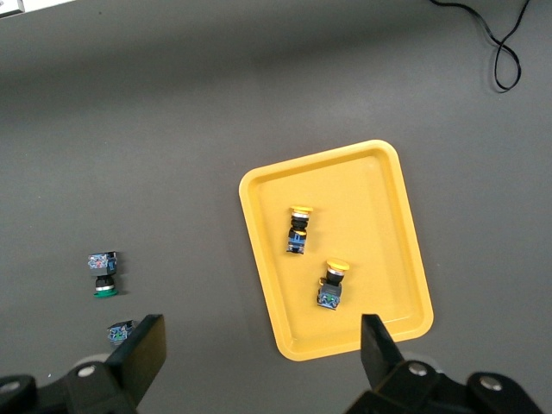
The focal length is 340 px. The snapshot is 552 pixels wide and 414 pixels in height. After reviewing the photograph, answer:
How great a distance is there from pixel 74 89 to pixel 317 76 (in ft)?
1.46

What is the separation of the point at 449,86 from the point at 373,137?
0.15 metres

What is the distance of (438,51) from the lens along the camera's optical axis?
0.55 meters

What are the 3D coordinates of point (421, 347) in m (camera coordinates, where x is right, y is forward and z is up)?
(0.249, 0.577, -0.242)

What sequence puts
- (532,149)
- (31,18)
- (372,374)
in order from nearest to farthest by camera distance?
(372,374) < (532,149) < (31,18)

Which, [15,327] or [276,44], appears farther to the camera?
[15,327]

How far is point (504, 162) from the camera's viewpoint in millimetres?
549

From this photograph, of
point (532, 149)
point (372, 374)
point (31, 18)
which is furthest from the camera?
point (31, 18)

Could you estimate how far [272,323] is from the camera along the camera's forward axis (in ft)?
1.88

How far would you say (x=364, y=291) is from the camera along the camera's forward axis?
1.899 feet

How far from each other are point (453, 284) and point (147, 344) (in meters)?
0.56

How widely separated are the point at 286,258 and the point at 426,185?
26.8cm

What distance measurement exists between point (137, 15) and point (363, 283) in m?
0.62

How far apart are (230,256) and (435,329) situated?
0.38 metres

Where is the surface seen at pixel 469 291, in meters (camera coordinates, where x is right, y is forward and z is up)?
(0.326, 0.565, -0.141)

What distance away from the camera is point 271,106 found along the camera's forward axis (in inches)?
22.77

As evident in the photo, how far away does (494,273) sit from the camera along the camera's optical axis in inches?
22.05

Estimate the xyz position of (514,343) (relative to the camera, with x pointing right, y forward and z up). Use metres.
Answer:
(0.402, 0.563, -0.231)

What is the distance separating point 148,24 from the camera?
0.59 m

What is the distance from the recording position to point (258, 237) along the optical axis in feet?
1.85

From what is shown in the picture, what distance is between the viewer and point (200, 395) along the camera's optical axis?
618 mm

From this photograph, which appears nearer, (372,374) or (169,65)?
(372,374)
